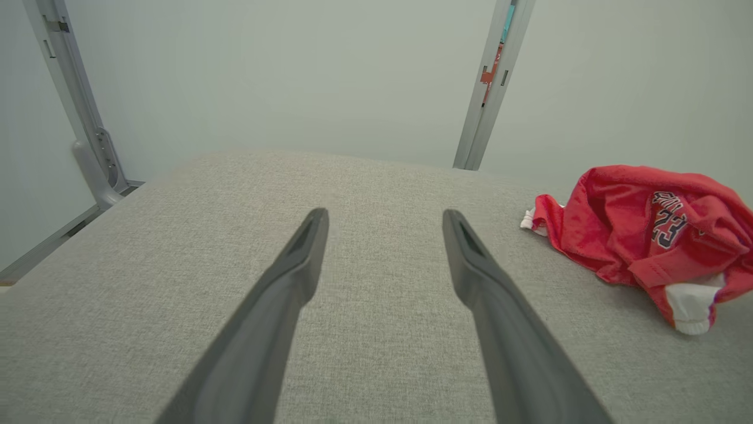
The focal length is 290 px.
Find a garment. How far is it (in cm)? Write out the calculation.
Position in the image: (641, 229)
Opposite edges: (617, 284), (690, 173)
Apparent size = √((690 − 617)² + (284 − 173)²) = 133 px
Physical size ≈ 11.2 cm
Distance = focal length × physical size ÷ apparent size = 290 × 11.2 ÷ 133 = 24.4 cm
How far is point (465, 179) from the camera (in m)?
0.431
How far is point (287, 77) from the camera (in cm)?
68.7
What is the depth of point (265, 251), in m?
0.260
